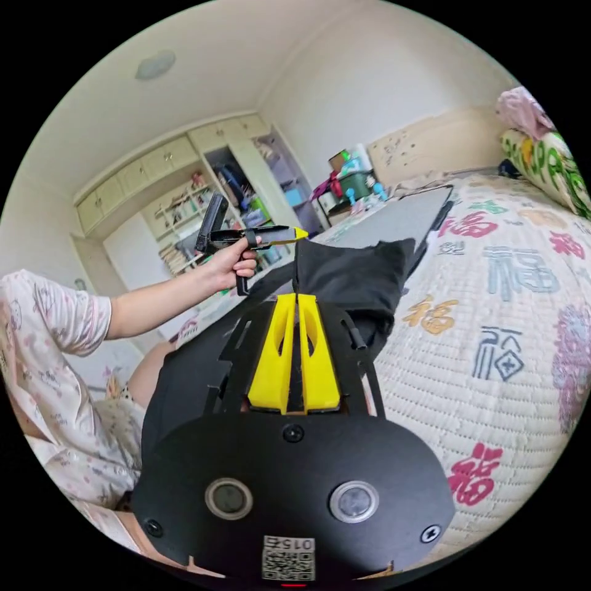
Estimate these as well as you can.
Next: the point at 183,204 or the point at 402,327, which is closer to the camera?
(A) the point at 402,327
(B) the point at 183,204

(A) the point at 402,327

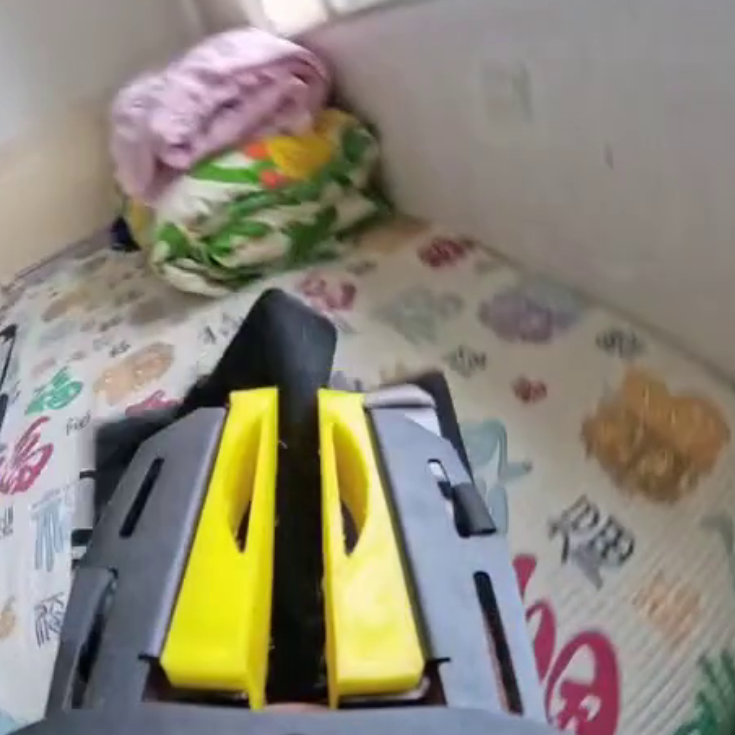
Next: the point at 64,543 or the point at 287,155, which is closer to the camera?
(A) the point at 64,543
(B) the point at 287,155

(A) the point at 64,543

